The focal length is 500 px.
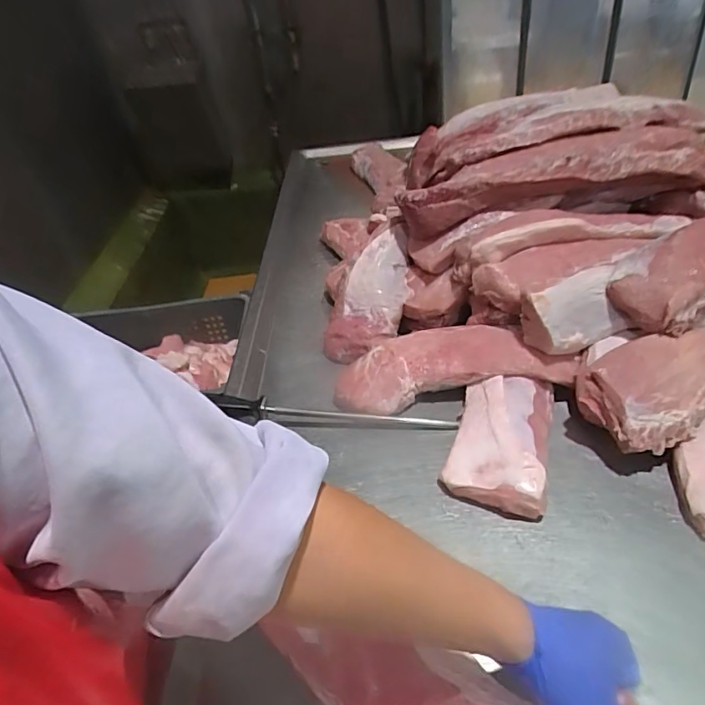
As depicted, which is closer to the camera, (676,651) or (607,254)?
(676,651)

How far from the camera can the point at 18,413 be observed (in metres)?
0.221

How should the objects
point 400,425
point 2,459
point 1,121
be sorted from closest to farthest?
1. point 2,459
2. point 400,425
3. point 1,121

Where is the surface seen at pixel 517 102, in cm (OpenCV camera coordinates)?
(33.6, -50.9, 102.3)

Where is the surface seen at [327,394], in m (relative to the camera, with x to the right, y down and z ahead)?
(-0.042, 0.070, 0.833)

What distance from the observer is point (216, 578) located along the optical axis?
28.9 cm

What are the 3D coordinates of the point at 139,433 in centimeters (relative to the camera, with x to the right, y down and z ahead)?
(-10.8, 4.1, 25.5)

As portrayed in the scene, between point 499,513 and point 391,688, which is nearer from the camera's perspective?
point 391,688

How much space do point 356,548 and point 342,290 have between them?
24.72 inches

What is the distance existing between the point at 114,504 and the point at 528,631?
28.5cm

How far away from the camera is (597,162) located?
2.962 ft

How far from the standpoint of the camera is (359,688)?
43.8 centimetres

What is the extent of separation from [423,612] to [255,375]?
643 millimetres

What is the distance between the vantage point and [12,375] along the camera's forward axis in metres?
0.223

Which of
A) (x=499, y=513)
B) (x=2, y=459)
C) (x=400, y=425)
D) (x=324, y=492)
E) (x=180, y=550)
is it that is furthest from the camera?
(x=400, y=425)

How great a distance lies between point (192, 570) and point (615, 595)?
1.549ft

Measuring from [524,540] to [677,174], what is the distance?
73.6 cm

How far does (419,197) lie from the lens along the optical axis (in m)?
0.870

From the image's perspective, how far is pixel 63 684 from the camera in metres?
0.247

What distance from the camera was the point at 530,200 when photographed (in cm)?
95.2

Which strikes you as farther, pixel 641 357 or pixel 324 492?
pixel 641 357

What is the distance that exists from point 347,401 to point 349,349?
12.0 cm

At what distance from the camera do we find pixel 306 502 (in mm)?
296
